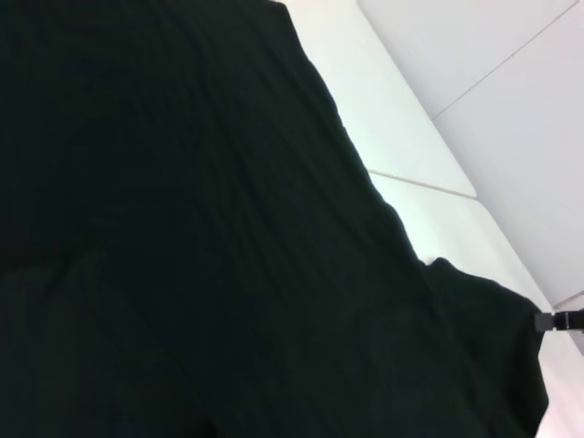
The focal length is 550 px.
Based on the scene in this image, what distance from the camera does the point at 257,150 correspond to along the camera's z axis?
1.583ft

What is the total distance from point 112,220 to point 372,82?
611 millimetres

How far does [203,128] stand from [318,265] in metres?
0.143

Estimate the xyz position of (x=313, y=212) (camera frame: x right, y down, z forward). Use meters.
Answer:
(0.024, -0.009, 0.487)

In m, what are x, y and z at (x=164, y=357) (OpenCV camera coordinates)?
(-0.063, 0.070, 0.289)

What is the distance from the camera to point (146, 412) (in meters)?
0.263

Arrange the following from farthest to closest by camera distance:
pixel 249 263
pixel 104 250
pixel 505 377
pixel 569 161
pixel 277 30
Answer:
1. pixel 569 161
2. pixel 277 30
3. pixel 505 377
4. pixel 249 263
5. pixel 104 250

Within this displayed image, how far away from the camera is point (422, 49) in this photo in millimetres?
991

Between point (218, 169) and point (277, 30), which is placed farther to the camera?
point (277, 30)

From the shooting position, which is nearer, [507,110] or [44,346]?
[44,346]

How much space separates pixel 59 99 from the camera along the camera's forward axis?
346mm

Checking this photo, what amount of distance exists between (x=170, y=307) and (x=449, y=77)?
79.1 cm

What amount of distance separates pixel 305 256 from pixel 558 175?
575 mm

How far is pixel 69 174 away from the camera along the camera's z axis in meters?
0.316

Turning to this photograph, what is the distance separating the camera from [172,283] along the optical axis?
0.322 m

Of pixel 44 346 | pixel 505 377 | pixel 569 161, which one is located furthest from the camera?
pixel 569 161

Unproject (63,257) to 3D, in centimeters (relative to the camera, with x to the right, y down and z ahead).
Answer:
(-11.2, 1.8, 28.1)

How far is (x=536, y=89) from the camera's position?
2.847 ft

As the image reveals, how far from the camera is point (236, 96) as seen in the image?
513 millimetres

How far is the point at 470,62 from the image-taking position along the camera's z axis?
36.88 inches

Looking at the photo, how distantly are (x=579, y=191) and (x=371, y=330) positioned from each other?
0.545 metres

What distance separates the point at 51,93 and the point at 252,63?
0.270 m
